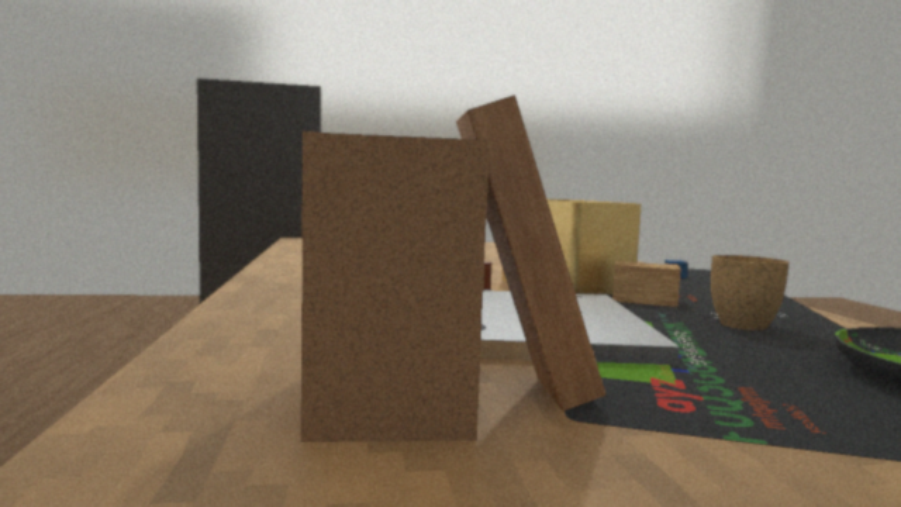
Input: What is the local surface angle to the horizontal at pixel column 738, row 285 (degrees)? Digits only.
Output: 86
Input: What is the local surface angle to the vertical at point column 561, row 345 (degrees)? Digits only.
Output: 0
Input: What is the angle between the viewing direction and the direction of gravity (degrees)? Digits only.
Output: 84
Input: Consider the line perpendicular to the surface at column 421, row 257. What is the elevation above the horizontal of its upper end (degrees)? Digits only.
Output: 0
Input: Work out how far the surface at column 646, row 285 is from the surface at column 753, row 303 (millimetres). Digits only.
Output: 115
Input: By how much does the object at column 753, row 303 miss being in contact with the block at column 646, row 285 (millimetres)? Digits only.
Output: 48
